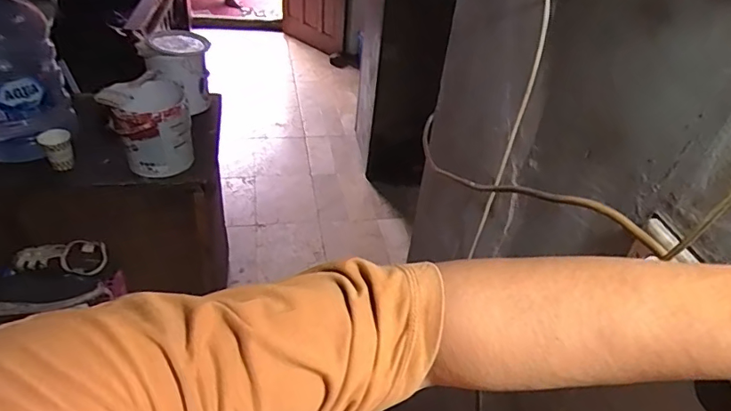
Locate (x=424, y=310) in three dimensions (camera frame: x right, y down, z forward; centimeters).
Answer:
(3.7, 6.5, 30.9)

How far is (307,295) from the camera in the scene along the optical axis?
314 millimetres

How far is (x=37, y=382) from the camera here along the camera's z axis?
0.738ft

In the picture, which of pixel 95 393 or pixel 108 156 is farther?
pixel 108 156

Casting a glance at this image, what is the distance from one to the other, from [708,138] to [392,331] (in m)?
0.336

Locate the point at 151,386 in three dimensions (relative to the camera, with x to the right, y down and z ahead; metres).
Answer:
(-0.106, 0.089, 0.247)

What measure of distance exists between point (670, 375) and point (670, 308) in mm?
36

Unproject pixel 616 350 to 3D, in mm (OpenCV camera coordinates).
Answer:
(133, 76, 264)

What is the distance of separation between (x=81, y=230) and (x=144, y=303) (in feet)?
4.764

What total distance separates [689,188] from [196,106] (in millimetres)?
1731

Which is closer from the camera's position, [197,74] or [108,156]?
[108,156]

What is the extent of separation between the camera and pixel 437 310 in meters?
0.307

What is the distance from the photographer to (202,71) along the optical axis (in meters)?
1.807

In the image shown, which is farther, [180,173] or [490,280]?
[180,173]

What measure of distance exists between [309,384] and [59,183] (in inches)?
60.23

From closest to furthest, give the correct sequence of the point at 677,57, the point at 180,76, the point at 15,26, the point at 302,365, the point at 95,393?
the point at 95,393
the point at 302,365
the point at 677,57
the point at 15,26
the point at 180,76

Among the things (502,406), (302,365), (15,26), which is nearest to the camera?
(302,365)

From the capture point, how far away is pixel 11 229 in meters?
1.501

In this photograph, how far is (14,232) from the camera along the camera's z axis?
150.3cm

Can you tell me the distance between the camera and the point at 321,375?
0.939ft

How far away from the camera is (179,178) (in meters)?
1.495

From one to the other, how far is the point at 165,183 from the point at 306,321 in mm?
1326

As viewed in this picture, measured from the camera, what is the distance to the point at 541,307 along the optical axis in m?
0.284
